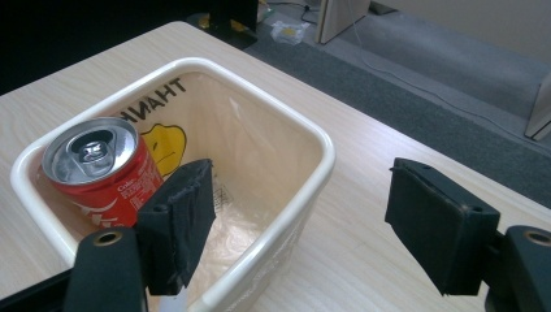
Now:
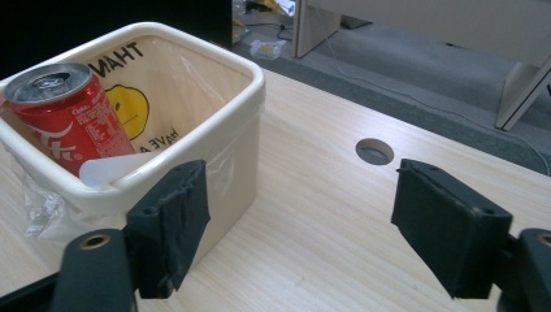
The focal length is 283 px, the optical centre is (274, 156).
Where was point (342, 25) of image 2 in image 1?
[370, 10]
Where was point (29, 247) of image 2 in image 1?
hidden
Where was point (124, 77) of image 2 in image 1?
[163, 114]
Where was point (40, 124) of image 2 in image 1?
[82, 200]
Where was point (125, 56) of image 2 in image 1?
[167, 94]
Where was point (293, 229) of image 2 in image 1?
[336, 289]
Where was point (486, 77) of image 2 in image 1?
[520, 78]
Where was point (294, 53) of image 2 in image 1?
[318, 39]
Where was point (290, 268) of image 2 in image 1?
out of view
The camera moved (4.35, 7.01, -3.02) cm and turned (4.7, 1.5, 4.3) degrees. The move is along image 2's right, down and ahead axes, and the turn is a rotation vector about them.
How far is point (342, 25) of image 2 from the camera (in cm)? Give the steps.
Match in image 1: (370, 10)
Lens distortion: small
Without the rotation = (370, 10) rotated by (-4.7, -1.5, -4.3) degrees = (349, 33)
Disparity in y = 33 − 25 = 8 px, too small to triangulate
Depth by eye ≈ 214.0 cm
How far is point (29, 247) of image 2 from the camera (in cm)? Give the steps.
Match in image 1: hidden, so can't triangulate
Depth by eye ≈ 27.2 cm
